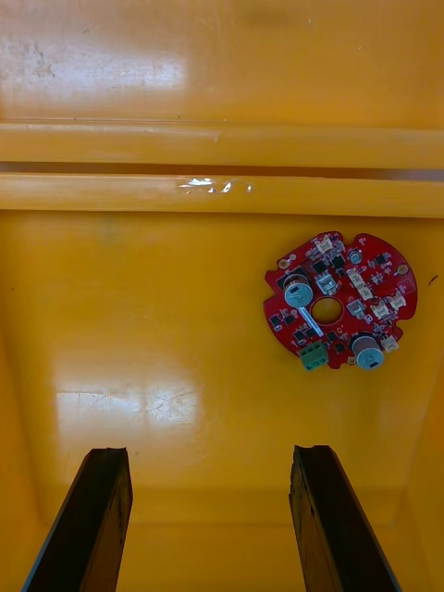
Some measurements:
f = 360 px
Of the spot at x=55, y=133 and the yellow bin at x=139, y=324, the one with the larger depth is the yellow bin at x=139, y=324.
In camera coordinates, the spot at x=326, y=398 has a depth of 26.0 cm.
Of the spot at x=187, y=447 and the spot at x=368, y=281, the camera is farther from the spot at x=187, y=447.
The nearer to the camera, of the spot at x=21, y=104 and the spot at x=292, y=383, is the spot at x=21, y=104.
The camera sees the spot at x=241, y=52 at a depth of 18.8 cm.
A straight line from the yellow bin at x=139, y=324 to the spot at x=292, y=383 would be 11.5 cm long.
